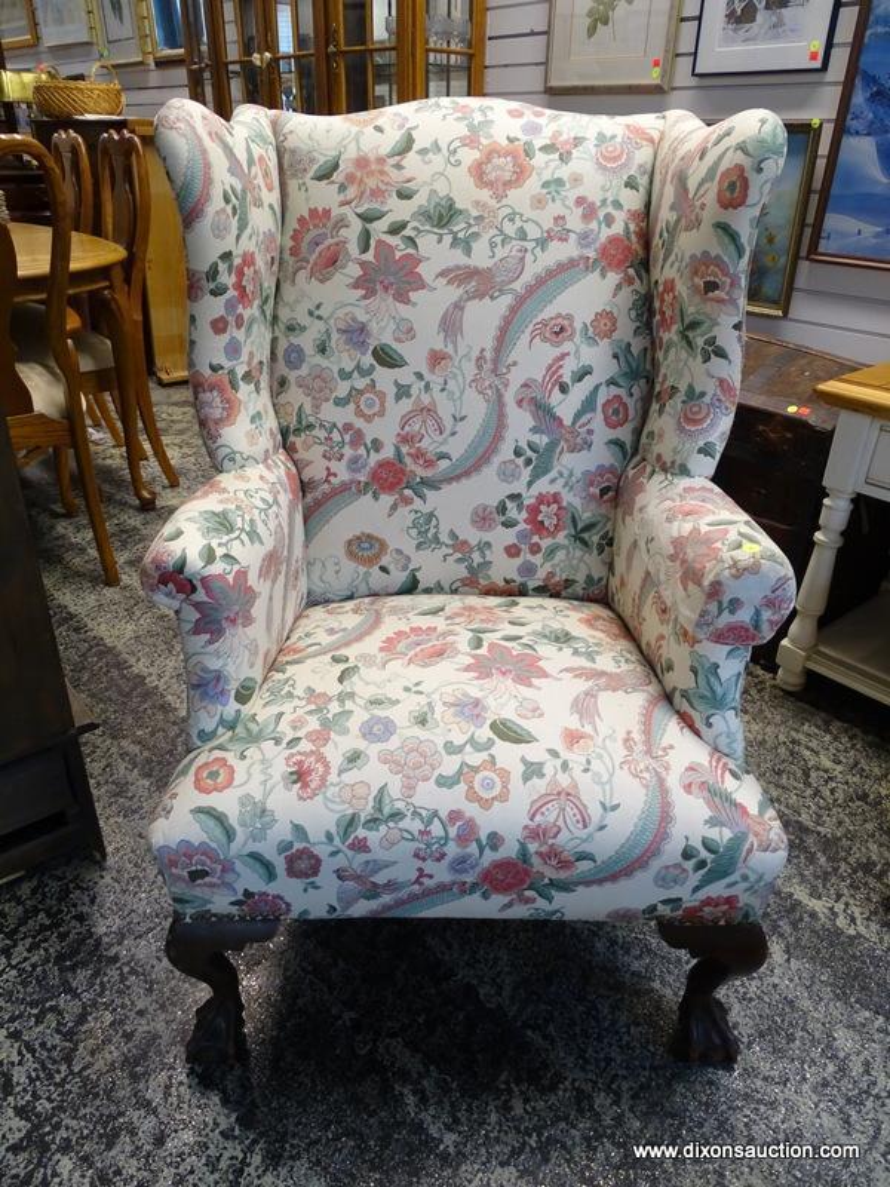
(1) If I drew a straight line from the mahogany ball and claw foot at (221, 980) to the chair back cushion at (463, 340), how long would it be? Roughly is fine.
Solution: 0.9 m
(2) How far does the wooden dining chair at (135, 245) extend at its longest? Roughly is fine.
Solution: 0.9 m
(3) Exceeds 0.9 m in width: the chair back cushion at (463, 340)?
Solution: nope
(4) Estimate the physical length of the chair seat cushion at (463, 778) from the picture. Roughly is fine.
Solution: 0.7 m
